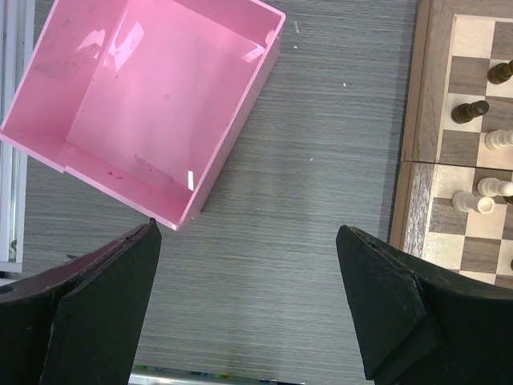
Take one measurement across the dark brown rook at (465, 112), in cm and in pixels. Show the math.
Real span ≈ 2.6 cm
Opposite edges: (453, 118), (486, 102)
Span in pixels = √((486 − 453)² + (118 − 102)²) = 37 px
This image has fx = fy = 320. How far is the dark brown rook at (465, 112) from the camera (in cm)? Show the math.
Depth = focal length × real span / span in pixels = 320 × 2.6 / 37 = 22.5 cm
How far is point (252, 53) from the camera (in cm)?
27.8
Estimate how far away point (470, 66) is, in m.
0.252
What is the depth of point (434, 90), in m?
0.254
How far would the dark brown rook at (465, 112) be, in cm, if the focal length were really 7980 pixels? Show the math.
Depth = focal length × real span / span in pixels = 7980 × 2.6 / 37 = 560.8 cm
